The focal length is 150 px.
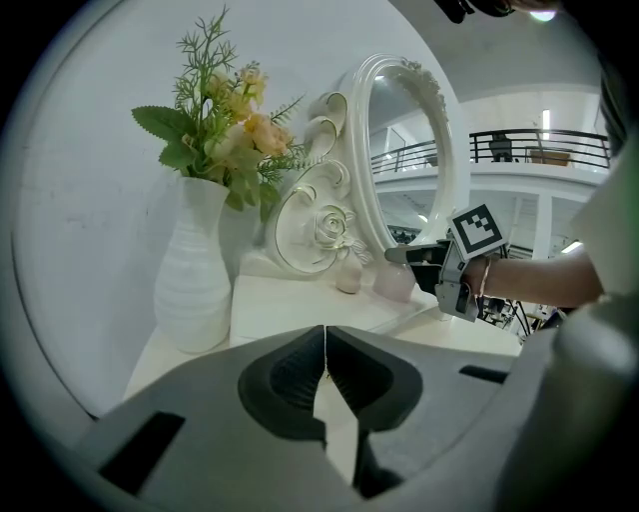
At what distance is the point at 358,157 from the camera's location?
0.732ft

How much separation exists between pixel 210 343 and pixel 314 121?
0.340m

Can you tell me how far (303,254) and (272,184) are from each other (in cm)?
11.0

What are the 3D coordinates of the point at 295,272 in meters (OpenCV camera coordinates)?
(-0.040, 0.028, 0.226)

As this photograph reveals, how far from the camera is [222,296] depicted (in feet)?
0.500

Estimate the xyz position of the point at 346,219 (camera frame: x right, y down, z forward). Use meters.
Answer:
(0.045, -0.060, 0.255)

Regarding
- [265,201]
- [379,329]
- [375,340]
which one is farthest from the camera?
[265,201]

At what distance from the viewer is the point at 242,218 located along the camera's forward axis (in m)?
0.210

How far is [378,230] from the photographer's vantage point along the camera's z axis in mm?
281

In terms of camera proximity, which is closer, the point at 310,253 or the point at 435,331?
the point at 310,253

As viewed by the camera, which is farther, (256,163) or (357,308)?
(357,308)

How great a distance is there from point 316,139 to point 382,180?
4274 mm

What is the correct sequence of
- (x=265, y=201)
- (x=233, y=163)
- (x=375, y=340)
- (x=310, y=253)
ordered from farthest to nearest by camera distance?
(x=310, y=253)
(x=265, y=201)
(x=233, y=163)
(x=375, y=340)

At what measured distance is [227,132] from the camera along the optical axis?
0.094 m

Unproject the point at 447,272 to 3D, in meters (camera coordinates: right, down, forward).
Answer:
(0.183, 0.026, 0.180)

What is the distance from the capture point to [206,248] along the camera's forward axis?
0.136 meters

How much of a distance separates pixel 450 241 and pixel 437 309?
1.137ft

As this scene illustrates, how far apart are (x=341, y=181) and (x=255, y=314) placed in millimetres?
220

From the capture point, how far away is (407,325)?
33.3 cm

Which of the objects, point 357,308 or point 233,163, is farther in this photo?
point 357,308

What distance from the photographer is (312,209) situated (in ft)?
0.730

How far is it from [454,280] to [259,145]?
11.37 inches

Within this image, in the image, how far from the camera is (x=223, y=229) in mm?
198
